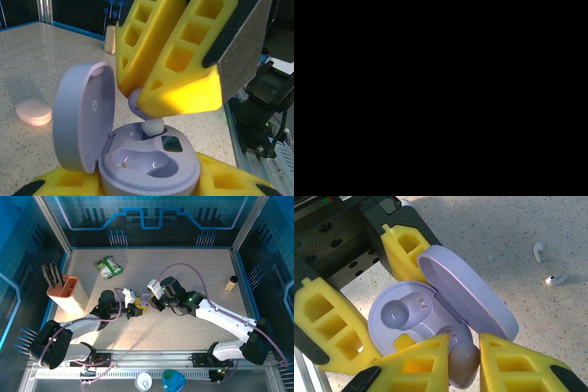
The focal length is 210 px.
### fingertips—the lavender earbud at (462, 365) distance? A rough figure will do. Don't use digits.
ten millimetres

